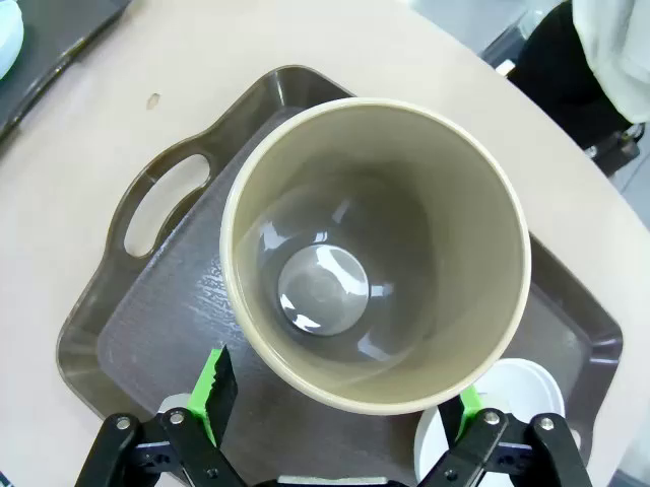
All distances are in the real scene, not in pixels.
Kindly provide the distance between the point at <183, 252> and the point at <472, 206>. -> Approximately 7.8 in.
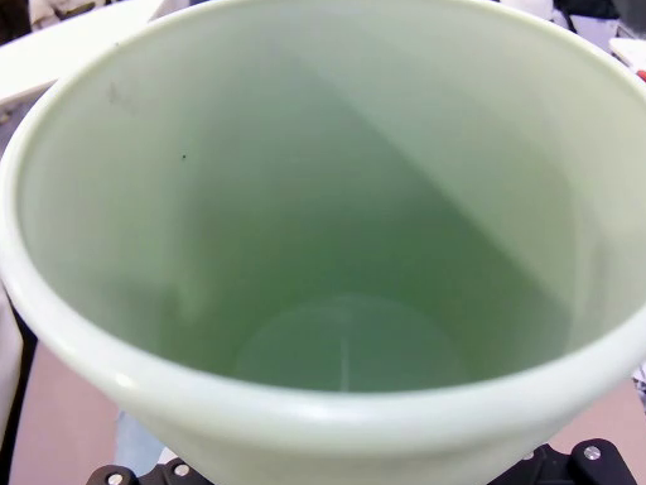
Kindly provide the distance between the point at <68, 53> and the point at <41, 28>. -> Approximately 114.7 in.
